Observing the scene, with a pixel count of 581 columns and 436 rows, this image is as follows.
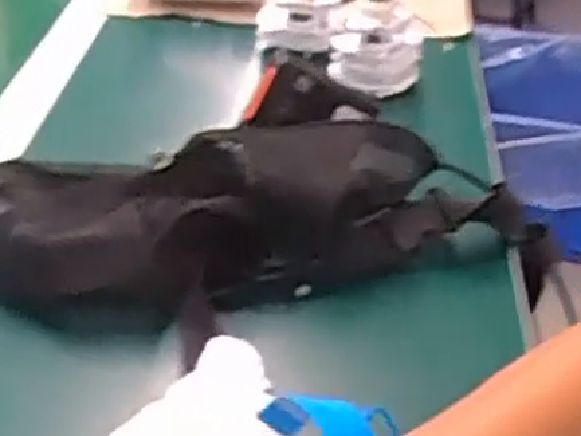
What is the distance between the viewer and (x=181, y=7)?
0.892 metres

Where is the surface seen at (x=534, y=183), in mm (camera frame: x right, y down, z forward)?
(463, -66, 1816)

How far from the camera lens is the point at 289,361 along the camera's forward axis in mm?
581

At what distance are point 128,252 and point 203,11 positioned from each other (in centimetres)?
40.3

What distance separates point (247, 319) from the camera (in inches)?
22.19

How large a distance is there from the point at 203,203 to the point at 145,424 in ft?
0.460

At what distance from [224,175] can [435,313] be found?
154 millimetres

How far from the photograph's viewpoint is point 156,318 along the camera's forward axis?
0.544 m

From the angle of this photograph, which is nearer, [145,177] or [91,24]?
[145,177]

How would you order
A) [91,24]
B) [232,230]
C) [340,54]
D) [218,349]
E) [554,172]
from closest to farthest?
[218,349] → [232,230] → [340,54] → [91,24] → [554,172]

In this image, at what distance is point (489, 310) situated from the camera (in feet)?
1.946

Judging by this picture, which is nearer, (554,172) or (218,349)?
(218,349)

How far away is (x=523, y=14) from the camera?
2.663 metres

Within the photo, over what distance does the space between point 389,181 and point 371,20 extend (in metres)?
0.192

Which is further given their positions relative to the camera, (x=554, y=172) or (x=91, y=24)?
(x=554, y=172)

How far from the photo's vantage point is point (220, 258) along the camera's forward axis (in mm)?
558

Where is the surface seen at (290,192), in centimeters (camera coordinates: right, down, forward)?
(0.0, -1.5, 57.8)

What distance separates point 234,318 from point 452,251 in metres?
0.149

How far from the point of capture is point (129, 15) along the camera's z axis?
86.8 centimetres

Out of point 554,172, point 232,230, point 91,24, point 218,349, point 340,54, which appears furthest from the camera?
point 554,172

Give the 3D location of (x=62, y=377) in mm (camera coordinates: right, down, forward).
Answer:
(-124, 87, 526)

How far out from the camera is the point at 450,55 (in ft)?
2.685

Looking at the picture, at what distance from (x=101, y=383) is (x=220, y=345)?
7.6cm
